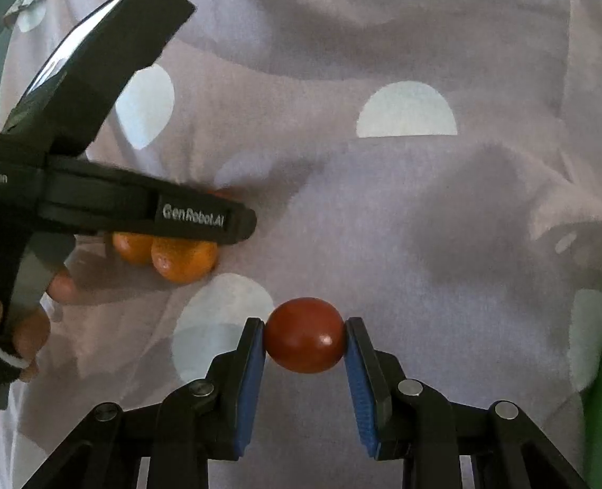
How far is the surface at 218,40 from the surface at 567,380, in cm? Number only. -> 27.5
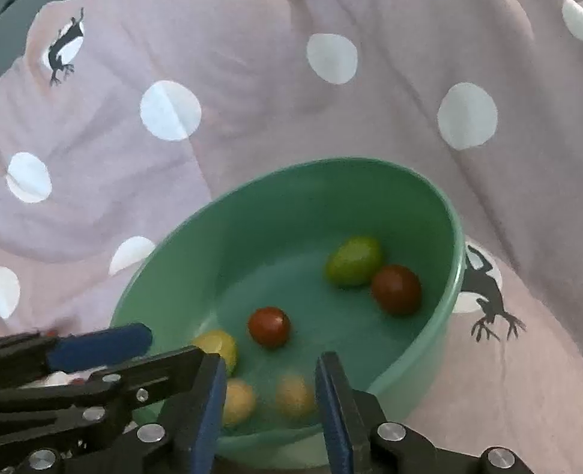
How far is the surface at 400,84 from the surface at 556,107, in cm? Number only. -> 16.9
